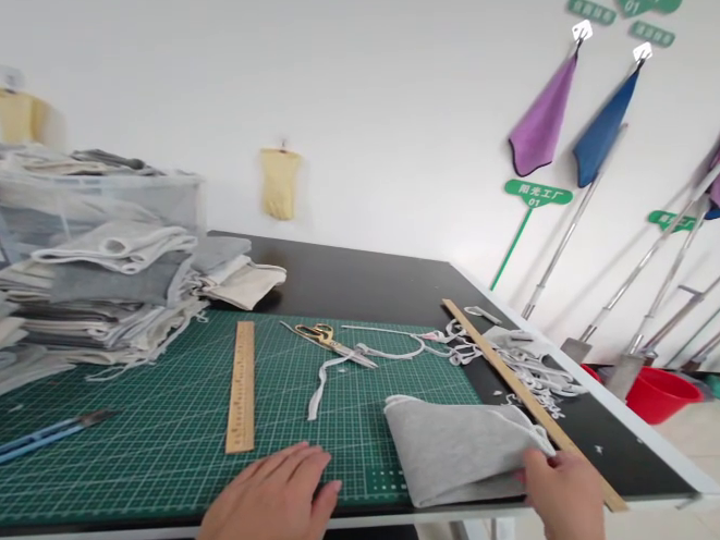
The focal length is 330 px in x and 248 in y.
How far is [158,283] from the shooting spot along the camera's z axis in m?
0.507

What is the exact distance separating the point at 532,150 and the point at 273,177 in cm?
96.3

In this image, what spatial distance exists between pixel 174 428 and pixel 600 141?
67.52 inches

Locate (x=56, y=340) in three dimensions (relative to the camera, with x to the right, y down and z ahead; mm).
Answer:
(-395, 129, 491)

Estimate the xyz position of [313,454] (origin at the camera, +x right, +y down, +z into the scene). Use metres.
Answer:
(-0.048, 0.251, 0.322)

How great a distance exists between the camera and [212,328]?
635mm

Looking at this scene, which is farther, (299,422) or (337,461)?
(299,422)

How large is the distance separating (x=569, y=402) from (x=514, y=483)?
28.9 centimetres

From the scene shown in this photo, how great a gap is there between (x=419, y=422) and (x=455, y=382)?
183 millimetres

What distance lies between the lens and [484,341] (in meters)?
0.678

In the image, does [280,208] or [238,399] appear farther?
[280,208]

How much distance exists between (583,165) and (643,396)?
1.584m

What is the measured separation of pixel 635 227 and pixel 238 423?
6.270 ft

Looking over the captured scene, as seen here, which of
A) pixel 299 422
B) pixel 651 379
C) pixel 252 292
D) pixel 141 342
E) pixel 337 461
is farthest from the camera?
pixel 651 379

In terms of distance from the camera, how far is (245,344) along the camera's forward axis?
0.580m

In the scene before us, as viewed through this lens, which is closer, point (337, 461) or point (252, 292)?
point (337, 461)

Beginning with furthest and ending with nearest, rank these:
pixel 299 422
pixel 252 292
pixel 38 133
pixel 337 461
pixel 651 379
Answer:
pixel 651 379, pixel 38 133, pixel 252 292, pixel 299 422, pixel 337 461

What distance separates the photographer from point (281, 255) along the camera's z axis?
4.902ft

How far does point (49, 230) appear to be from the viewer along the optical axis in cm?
69.0

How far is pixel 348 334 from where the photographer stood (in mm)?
659

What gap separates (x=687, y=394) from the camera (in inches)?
54.92

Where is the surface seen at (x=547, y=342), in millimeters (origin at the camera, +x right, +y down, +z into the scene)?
(439, 224, 706)

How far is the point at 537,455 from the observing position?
298 mm
